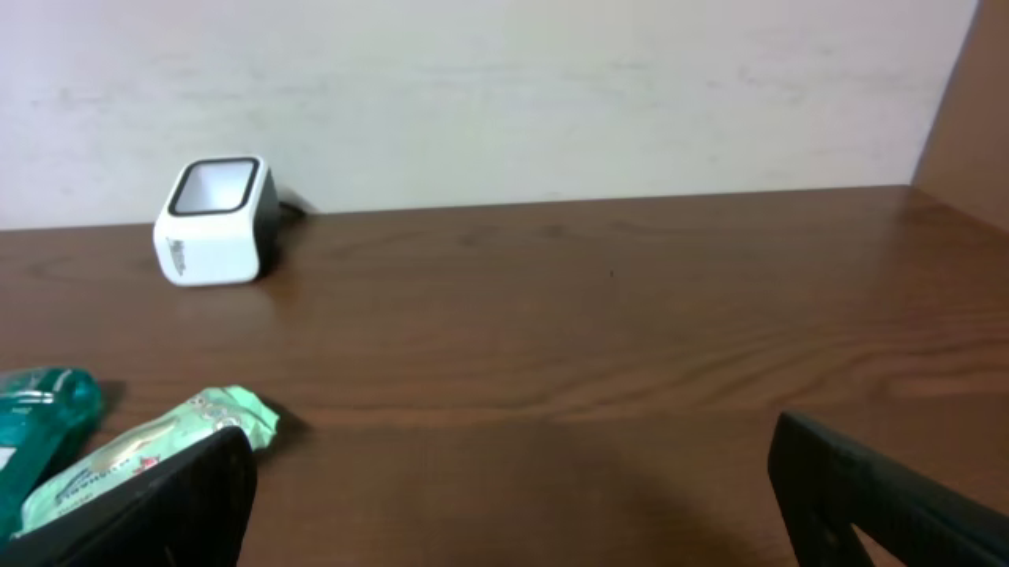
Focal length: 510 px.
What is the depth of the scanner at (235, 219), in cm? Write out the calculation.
True span ≈ 10.8 cm
Endpoints: (155, 225), (279, 216)
Span in pixels = √((279 - 155)² + (225 - 216)²) = 124 px
Distance from the camera = focal length · true span / span in pixels = 510 · 10.8 / 124 = 44.4 cm
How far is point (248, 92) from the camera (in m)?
0.518
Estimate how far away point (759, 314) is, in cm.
39.4
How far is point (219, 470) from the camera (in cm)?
8.4
